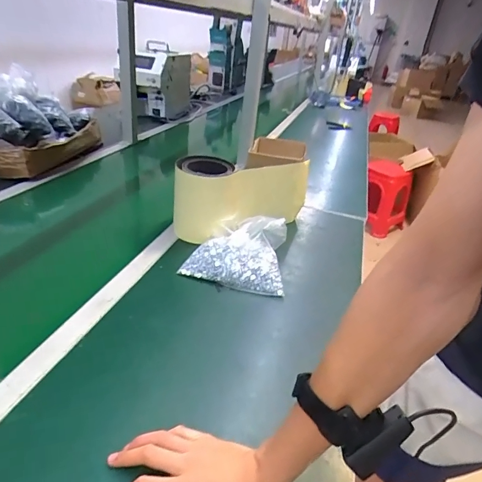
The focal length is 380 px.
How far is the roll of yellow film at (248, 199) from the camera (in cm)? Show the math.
Edge pixels: (174, 198), (304, 202)
True size ≈ 30.5 cm
Apparent size = √((304 − 174)² + (202 − 198)²) = 130 px
Distance from the camera = focal length × true size ÷ apparent size = 380 × 30.5 ÷ 130 = 89.2 cm
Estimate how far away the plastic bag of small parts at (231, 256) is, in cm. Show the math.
Edge pixels: (176, 272), (280, 271)
True size ≈ 20.9 cm
Apparent size = √((280 − 176)² + (272 − 271)²) = 104 px
Distance from the camera = focal length × true size ÷ apparent size = 380 × 20.9 ÷ 104 = 76.4 cm
